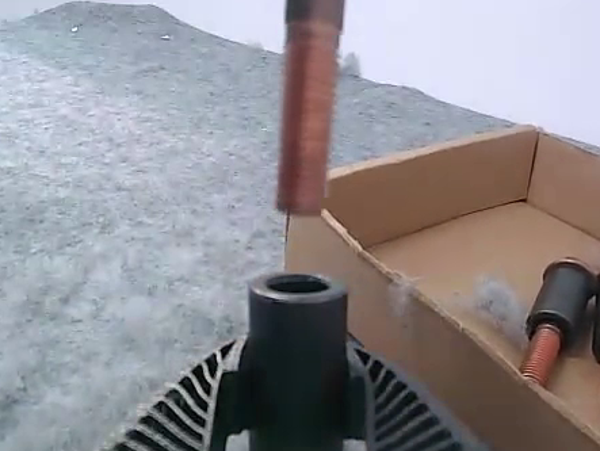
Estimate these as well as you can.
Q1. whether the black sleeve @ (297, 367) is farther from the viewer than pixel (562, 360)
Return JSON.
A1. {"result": false}

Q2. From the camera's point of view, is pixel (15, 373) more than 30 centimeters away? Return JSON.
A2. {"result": false}

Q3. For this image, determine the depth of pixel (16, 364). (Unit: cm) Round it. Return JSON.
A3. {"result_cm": 20}

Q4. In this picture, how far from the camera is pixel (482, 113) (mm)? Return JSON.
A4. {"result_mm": 440}

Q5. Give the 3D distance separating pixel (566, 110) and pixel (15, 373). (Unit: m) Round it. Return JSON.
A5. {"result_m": 0.36}

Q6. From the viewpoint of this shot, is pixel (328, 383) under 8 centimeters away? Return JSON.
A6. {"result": false}

